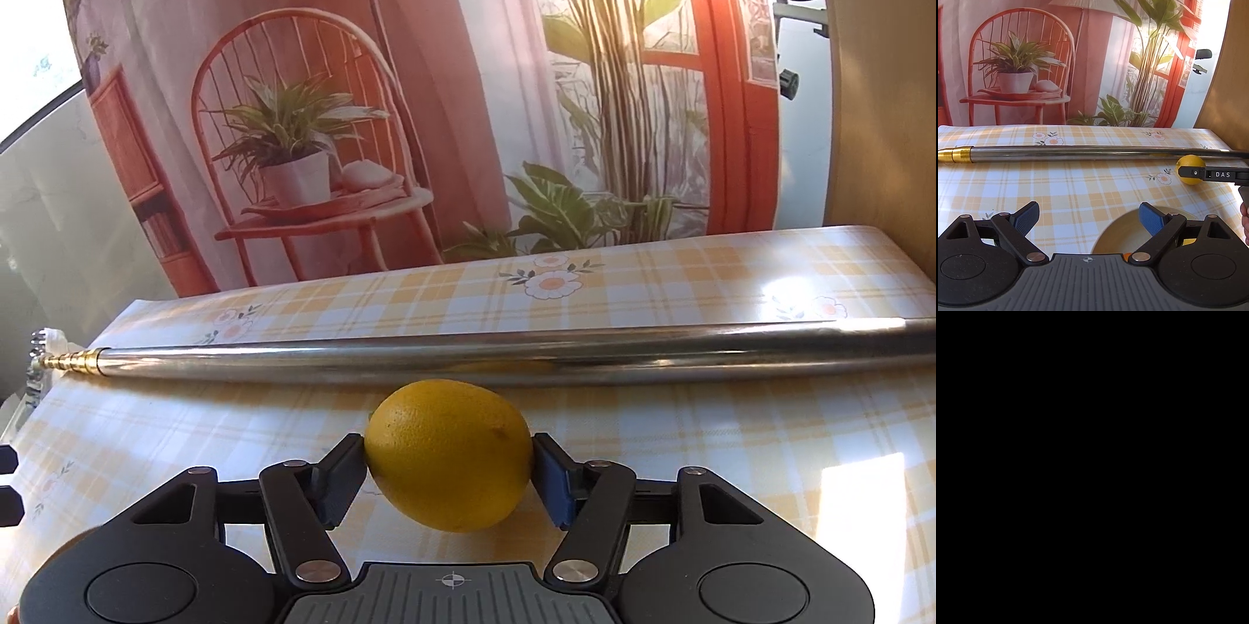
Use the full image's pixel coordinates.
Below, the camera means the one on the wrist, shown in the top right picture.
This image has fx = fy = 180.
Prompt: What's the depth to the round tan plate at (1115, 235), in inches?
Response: That's 7.7in.

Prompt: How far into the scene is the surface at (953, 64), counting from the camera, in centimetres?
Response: About 46.4cm from the camera.

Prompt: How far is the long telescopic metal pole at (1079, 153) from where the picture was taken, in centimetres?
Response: Its depth is about 30.7cm.

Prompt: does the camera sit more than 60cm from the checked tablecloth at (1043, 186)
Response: No

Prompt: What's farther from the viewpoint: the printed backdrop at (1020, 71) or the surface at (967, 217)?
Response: That would be the printed backdrop at (1020, 71).

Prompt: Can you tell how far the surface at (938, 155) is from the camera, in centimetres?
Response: Looks like 24.0cm.

